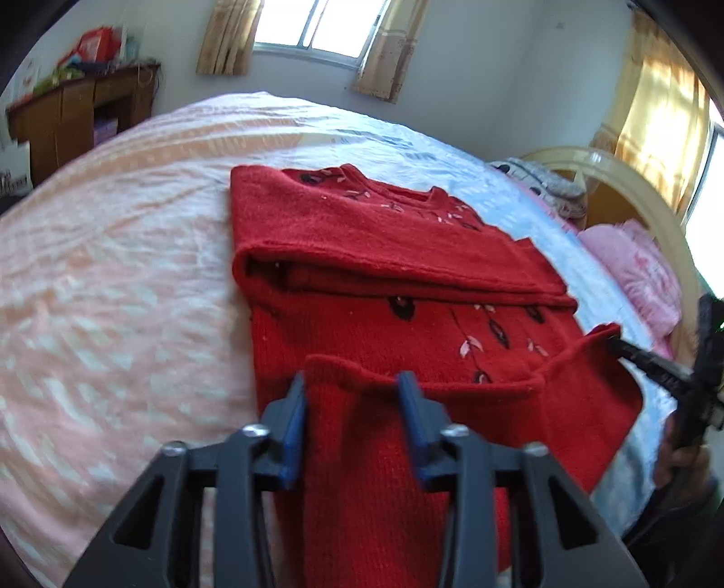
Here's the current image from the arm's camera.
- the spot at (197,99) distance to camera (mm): 1417
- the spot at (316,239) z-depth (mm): 168
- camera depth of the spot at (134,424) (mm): 83
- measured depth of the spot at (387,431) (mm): 112
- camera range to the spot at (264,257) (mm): 144
